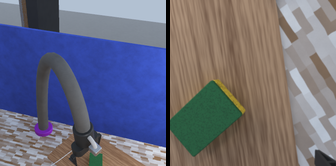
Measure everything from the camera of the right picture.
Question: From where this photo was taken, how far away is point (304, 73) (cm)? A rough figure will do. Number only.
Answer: 24

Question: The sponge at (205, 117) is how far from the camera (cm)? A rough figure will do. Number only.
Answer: 24

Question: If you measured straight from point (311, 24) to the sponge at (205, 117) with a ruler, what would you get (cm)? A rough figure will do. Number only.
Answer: 17

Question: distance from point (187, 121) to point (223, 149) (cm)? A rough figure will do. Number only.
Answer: 6

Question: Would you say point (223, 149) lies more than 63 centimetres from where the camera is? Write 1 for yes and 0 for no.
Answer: 0

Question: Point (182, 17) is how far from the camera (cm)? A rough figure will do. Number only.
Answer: 26

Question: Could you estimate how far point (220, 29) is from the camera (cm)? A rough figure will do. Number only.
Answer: 25

